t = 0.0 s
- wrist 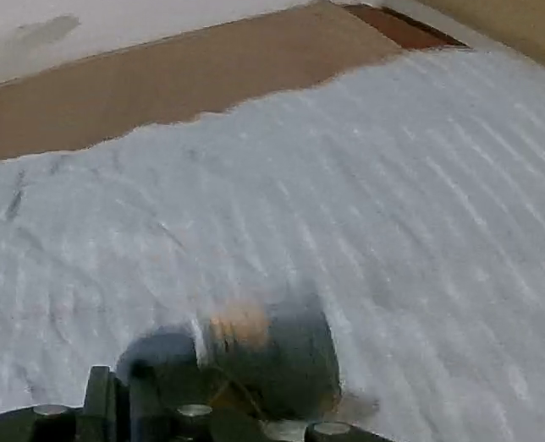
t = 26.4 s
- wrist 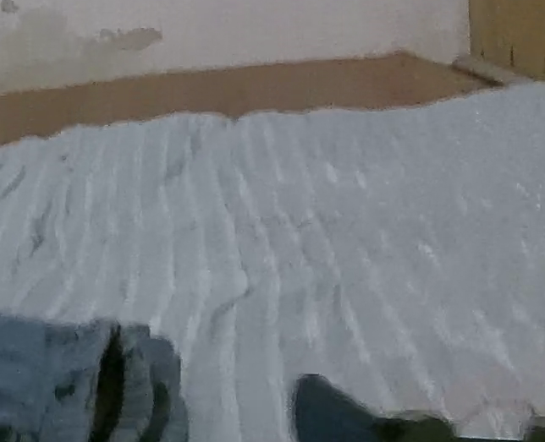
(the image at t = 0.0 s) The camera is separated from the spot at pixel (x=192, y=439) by 10 centimetres.
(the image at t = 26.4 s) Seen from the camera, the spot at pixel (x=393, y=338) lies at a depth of 27 centimetres.
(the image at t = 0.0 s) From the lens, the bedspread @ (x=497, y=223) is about 37 centimetres away.
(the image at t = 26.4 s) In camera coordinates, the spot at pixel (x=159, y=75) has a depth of 136 centimetres.
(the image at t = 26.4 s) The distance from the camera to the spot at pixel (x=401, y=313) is 29 centimetres.
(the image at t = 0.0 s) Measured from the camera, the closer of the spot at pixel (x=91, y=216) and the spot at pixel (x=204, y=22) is the spot at pixel (x=91, y=216).
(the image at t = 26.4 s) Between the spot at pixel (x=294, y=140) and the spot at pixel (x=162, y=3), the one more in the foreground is the spot at pixel (x=294, y=140).
